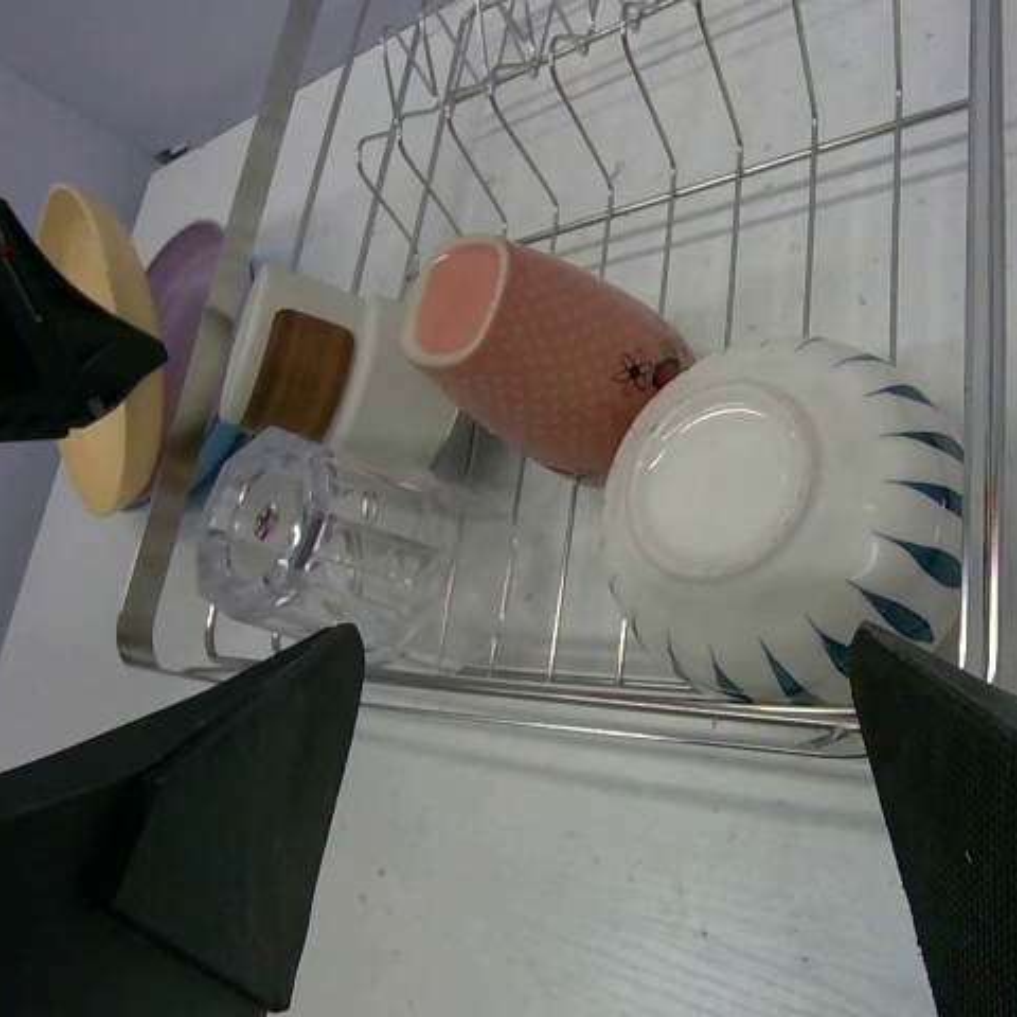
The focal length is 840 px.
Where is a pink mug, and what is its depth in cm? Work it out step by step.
Pixel: (539, 350)
Edges: (483, 427), (586, 271)
Size in the image = √((586 - 483)² + (427 - 271)²) = 187 px
Real size ≈ 5.7 cm
Depth = focal length · real size / size in the image = 840 · 5.7 / 187 = 25.6 cm
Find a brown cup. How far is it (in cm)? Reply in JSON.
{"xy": [316, 371], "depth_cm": 31.1}
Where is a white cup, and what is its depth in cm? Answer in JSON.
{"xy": [782, 520], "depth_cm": 20.3}
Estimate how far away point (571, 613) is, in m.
0.331
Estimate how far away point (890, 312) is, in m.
0.286
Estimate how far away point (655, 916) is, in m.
0.276
